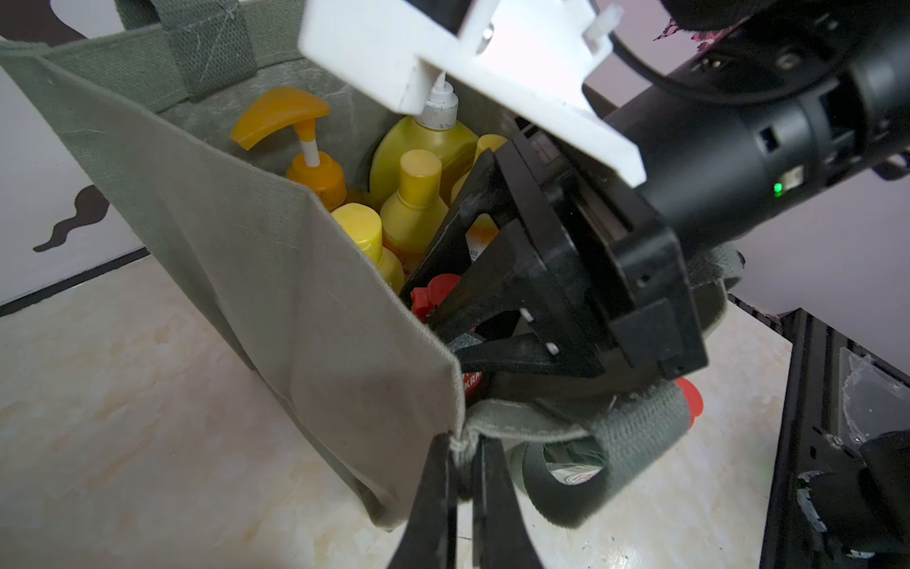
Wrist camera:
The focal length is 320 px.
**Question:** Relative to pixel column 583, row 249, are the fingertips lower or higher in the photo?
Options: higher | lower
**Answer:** lower

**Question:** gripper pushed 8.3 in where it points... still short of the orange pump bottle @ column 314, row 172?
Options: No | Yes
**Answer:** No

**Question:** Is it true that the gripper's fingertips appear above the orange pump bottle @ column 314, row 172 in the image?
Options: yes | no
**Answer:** no

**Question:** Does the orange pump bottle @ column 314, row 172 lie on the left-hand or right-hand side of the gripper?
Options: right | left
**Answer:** left

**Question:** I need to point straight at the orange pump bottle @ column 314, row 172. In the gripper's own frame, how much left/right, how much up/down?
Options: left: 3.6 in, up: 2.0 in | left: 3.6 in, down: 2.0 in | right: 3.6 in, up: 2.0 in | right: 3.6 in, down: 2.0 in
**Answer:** left: 3.6 in, up: 2.0 in

